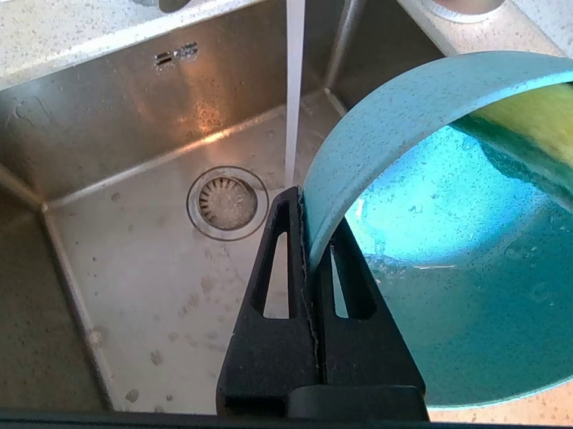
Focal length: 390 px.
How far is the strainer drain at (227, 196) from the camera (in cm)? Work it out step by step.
Real span ≈ 11.3 cm
Edge pixels: (227, 166), (227, 240)
Apparent span = 240 - 166 = 74 px
Distance from the camera = focal length * real span / apparent span = 390 * 11.3 / 74 = 59.6 cm
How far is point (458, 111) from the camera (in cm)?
7.9
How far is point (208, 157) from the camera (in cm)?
58.4
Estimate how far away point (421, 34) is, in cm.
42.7
